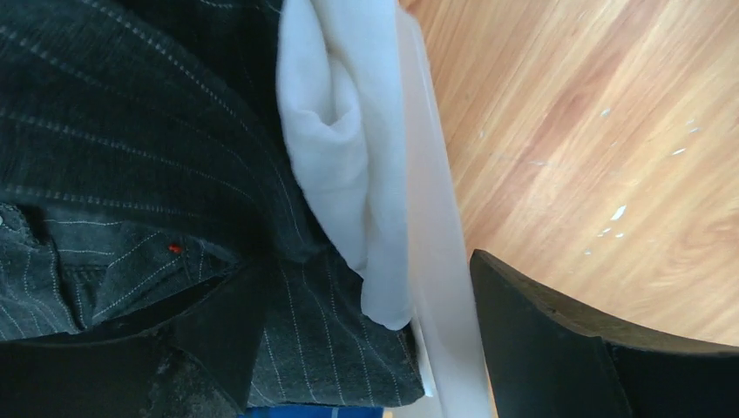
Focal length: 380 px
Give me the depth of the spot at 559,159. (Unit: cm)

Looks like 18.7 centimetres.

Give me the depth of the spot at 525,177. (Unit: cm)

Looks like 19.4 centimetres.

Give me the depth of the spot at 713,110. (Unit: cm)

Looks like 16.7 centimetres.

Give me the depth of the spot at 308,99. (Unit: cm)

Looks like 11.3 centimetres.

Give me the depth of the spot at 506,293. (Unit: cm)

Looks like 10.4 centimetres.

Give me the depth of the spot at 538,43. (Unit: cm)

Looks like 16.7 centimetres.

